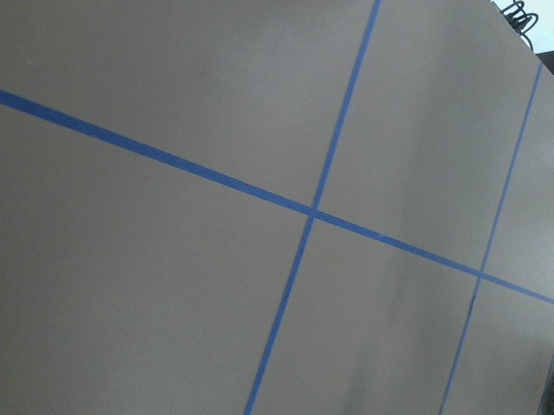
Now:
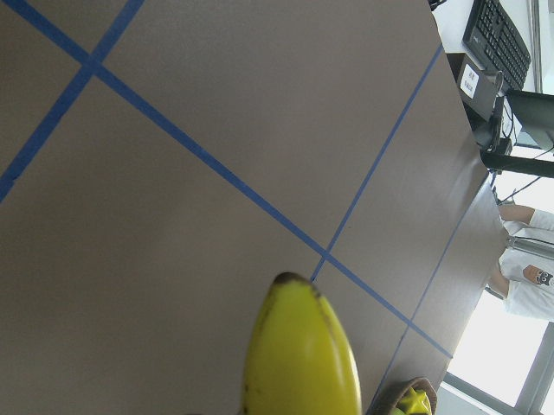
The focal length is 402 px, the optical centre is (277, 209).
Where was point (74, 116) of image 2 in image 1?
[309, 247]
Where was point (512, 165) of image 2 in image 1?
out of view
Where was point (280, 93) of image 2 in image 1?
[423, 171]
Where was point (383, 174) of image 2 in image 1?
[513, 191]
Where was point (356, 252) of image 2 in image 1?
[504, 263]
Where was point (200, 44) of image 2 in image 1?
[367, 166]
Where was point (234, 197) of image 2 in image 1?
[406, 258]
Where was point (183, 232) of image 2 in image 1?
[380, 295]
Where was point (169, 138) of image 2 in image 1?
[360, 237]
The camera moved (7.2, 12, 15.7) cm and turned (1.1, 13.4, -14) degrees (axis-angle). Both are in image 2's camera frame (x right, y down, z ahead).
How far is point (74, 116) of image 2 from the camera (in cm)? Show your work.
Match in image 1: (309, 247)
Lens distortion: small
Corrected for the turn = (309, 247) rotated by (-1.1, -13.4, 14) degrees = (204, 250)
Parallax in y = 250 - 116 = 134 px
Pixels from centre = 250 - 209 = 41 px
Depth = (focal length * move down - pixels from centre * move ahead) / parallax = (402 * 12 - 41 * 15.7) / 134 = (4824 - 643.7) / 134 = 4180.3 / 134 = 31.2 cm
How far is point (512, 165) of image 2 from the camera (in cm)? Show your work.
Match in image 1: out of view, so can't triangulate
Depth by eye: about 100.6 cm
